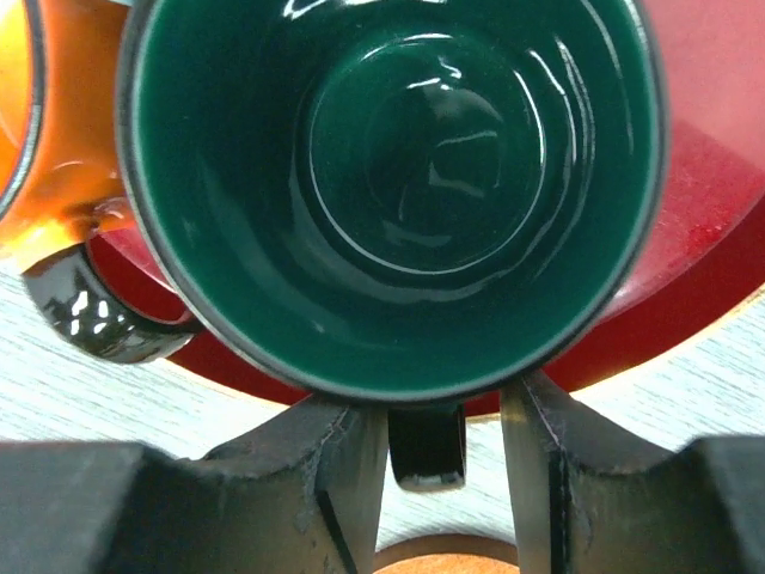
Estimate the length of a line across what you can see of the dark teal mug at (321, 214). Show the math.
Real span ≈ 9.4 cm
Endpoints: (136, 214), (654, 214)
Span in pixels = 654 − 136 = 518 px
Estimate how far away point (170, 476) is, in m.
0.037
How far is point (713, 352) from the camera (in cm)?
18.1
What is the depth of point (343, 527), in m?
0.078
